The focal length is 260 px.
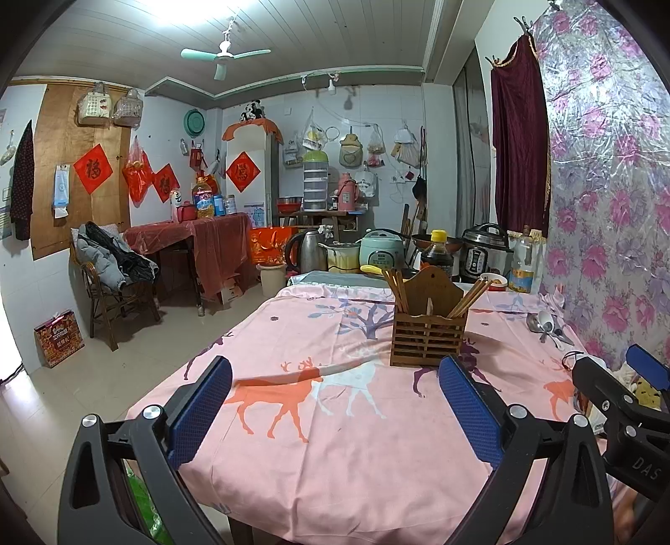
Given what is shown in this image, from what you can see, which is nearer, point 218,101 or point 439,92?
point 439,92

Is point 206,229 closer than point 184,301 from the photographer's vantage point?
Yes

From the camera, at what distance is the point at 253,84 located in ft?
6.734

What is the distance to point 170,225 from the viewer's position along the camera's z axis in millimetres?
1556

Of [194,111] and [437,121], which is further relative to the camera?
[194,111]

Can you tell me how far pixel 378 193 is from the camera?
2.585 meters

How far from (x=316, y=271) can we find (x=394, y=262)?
37.1cm

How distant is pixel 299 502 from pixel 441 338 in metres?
0.383

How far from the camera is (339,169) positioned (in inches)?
100.82

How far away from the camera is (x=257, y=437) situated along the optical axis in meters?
0.321

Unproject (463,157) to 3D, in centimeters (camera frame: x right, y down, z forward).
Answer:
(125.8, -126.4, 210.7)

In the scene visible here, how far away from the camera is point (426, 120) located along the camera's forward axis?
2061 millimetres

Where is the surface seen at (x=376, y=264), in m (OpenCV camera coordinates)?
(0.181, -0.093, 1.150)

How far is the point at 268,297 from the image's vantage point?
229.8cm

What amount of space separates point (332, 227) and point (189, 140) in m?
2.103

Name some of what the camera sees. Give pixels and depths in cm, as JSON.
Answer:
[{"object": "slatted wooden utensil holder", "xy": [428, 338], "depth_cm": 47.6}, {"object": "pink deer-print cloth", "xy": [335, 440], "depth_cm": 32.5}]

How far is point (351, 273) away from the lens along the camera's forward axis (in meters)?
1.155

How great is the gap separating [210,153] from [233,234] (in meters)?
1.533
